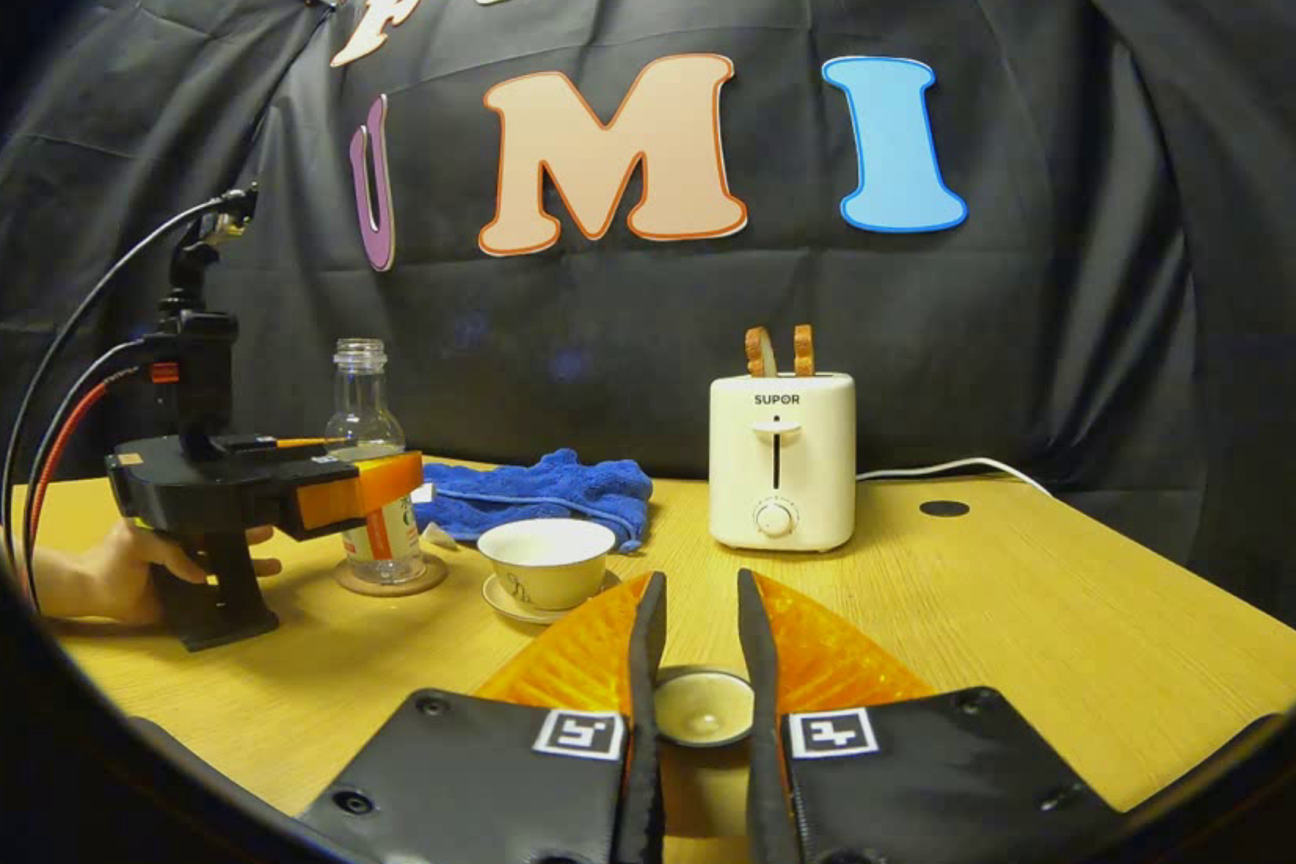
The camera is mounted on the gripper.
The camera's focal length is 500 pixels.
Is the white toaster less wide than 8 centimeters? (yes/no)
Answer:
no
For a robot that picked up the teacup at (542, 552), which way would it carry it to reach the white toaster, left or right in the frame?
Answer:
right
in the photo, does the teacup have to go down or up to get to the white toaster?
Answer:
up
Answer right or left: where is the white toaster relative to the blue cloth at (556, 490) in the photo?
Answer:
right
